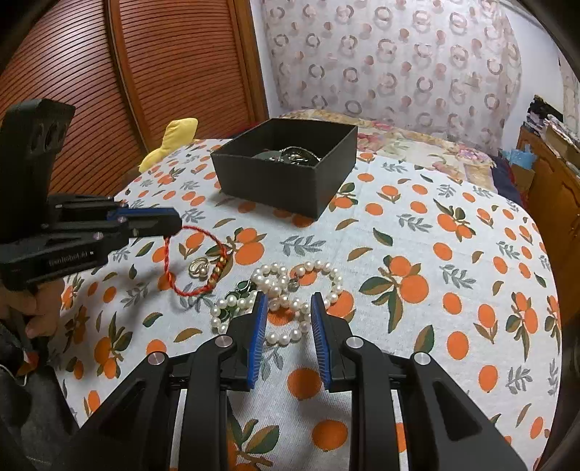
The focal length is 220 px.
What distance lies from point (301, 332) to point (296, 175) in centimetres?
12.5

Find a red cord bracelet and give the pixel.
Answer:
(189, 261)

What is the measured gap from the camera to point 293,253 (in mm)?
189

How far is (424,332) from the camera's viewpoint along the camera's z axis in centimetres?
12.5

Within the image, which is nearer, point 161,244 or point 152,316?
point 152,316

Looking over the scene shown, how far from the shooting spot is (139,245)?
0.222 metres

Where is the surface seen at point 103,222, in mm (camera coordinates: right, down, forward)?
(-118, -14, 107)

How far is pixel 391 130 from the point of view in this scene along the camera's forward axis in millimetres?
1051

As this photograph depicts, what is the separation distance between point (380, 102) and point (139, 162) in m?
1.843

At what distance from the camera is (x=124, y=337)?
5.71 inches

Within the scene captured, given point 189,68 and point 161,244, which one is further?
point 189,68

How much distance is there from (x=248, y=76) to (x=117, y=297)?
4.392 feet

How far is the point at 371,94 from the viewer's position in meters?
1.504

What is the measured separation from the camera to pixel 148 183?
333mm

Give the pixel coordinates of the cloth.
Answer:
(435,203)

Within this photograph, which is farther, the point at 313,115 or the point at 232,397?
the point at 313,115

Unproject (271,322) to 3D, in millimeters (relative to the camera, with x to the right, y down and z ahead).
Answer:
(-12, 54, 149)

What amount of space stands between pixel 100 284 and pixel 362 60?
6.923 feet

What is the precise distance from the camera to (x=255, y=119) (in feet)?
4.075
